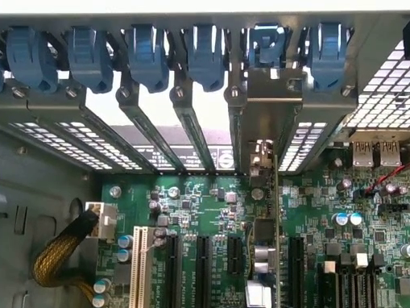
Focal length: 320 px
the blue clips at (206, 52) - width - 11 mm.
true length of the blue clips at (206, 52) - 22 mm.
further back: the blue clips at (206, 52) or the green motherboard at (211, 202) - The green motherboard.
